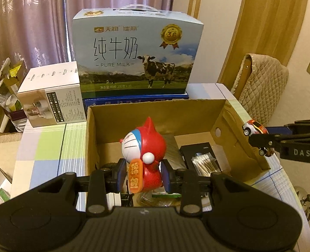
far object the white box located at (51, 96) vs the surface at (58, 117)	The surface at (58, 117)
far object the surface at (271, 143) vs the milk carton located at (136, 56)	The milk carton located at (136, 56)
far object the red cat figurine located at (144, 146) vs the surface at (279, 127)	The surface at (279, 127)
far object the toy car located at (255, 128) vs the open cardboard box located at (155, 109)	The open cardboard box
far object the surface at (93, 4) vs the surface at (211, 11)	The surface at (93, 4)
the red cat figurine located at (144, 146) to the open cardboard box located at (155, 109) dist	22.0 cm
